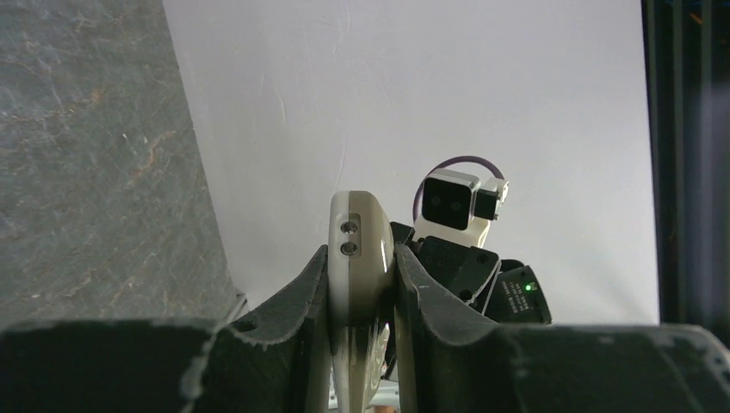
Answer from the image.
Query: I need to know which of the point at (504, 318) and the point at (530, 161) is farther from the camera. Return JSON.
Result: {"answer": "point at (530, 161)"}
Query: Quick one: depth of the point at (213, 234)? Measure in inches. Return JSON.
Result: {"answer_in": 27.5}
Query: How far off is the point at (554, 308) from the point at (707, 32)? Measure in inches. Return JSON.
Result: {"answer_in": 79.3}
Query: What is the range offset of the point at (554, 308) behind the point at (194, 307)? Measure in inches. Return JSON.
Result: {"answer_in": 11.4}
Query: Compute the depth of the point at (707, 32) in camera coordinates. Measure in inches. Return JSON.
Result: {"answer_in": 74.5}
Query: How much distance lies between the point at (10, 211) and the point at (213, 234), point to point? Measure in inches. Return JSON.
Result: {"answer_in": 16.1}
